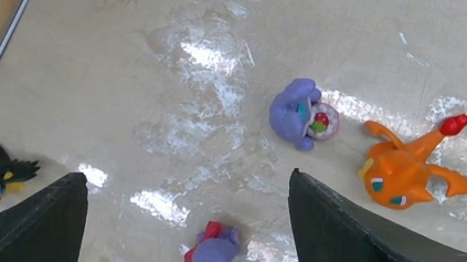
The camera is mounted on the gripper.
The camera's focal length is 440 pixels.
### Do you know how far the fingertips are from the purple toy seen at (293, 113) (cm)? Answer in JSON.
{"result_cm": 13.5}

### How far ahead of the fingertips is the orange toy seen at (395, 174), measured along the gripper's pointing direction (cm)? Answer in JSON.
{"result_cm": 6.4}

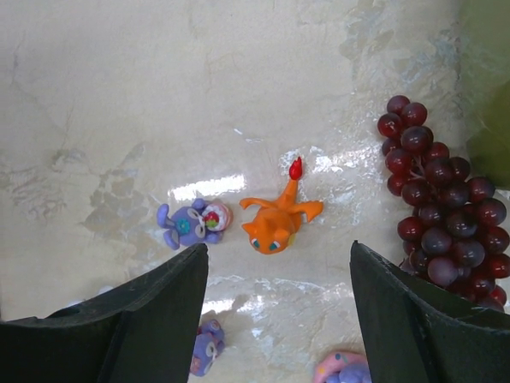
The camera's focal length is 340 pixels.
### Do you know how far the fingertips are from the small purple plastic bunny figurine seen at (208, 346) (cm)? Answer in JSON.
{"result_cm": 20.1}

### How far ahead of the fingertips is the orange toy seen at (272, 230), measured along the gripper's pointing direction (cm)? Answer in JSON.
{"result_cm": 7.7}

